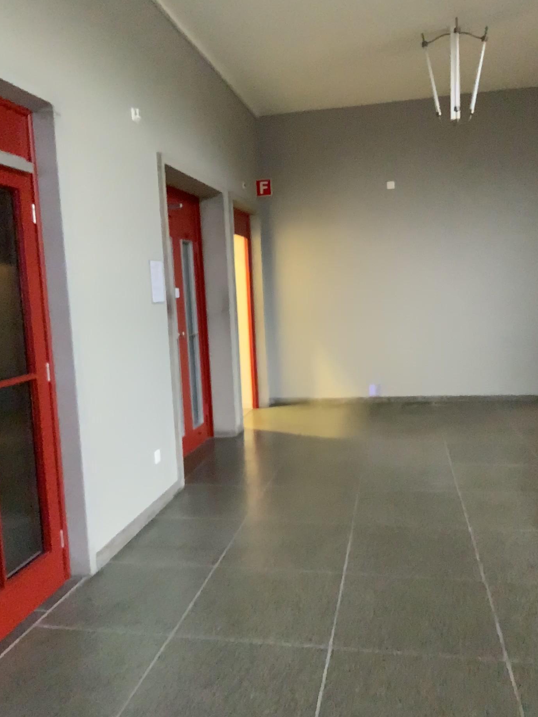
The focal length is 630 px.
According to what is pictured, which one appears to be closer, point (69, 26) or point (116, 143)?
point (69, 26)

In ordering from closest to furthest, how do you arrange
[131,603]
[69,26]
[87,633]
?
[87,633], [131,603], [69,26]

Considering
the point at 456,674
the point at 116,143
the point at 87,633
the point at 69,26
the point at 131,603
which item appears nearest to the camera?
the point at 456,674

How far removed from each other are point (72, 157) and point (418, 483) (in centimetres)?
314

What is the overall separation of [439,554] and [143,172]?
3.05 meters

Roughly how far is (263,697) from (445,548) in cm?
155

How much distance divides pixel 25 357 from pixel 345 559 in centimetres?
196

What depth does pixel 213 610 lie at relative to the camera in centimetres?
289

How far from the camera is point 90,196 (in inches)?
136

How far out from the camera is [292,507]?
13.8 feet

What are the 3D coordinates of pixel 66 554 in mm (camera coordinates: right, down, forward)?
(-1027, 993, 3204)

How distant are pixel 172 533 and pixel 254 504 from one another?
0.67 m

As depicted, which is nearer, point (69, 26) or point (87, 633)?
point (87, 633)

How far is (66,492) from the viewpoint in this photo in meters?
3.24

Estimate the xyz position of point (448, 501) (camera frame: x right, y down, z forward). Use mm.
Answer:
(1188, 946, 4170)

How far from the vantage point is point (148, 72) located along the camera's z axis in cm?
439

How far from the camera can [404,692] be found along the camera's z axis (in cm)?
227

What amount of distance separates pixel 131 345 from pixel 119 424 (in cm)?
54

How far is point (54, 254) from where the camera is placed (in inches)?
122

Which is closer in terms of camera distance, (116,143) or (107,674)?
(107,674)

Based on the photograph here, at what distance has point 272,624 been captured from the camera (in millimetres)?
2750

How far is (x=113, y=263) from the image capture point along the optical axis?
12.4 feet

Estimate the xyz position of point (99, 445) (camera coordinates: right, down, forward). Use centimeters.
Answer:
(-95, 49, 353)
